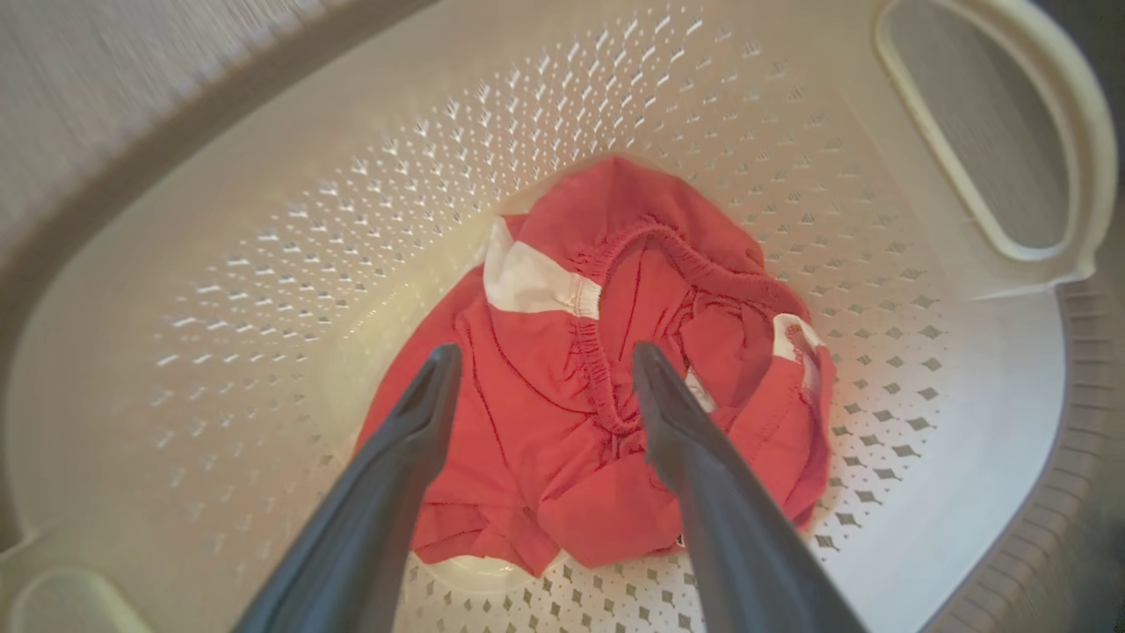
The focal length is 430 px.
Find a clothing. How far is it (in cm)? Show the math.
Location: (544, 404)
Opposite edges: (550, 188), (627, 560)
Size in pixels = √((627 - 550)² + (560 - 188)²) = 380 px
Physical size ≈ 19.0 cm
Depth = focal length × physical size / size in pixels = 430 × 19.0 / 380 = 21.5 cm
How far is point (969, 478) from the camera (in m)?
0.146
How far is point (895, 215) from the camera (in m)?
0.157
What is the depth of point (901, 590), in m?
0.138
